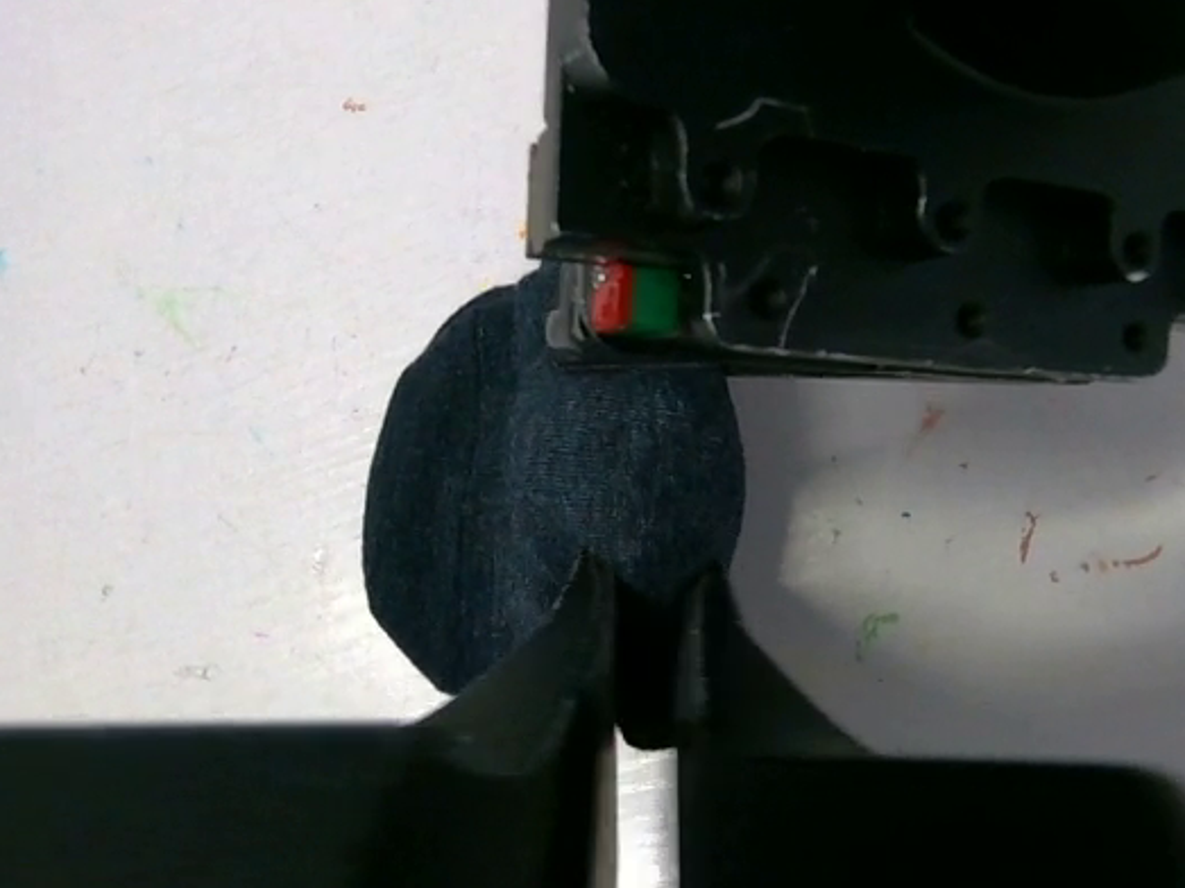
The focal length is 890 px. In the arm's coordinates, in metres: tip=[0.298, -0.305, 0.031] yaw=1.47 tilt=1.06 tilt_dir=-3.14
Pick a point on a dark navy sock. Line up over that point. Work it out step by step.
Dark navy sock: pixel (524, 490)
Where the gripper would land: (692, 581)
Error right in the image ≈ -0.023 m
Error up in the image ≈ 0.014 m
Image right, in the arm's axes = (cos(yaw), sin(yaw)) = (cos(1.47), sin(1.47)) = (0.101, 0.995)
Image up, in the arm's axes = (-sin(yaw), cos(yaw)) = (-0.995, 0.101)
Move = error right × image right + error up × image up = -0.023 × (0.101, 0.995) + 0.014 × (-0.995, 0.101) = (-0.016, -0.021) m
Goal = tip + move = (0.298, -0.305) + (-0.016, -0.021) = (0.282, -0.326) m
Distance to move = √((-0.016)² + (-0.021)²) = 0.026 m
Lined up already (within 0.02 m)? 0.026 ≥ 0.02, so no
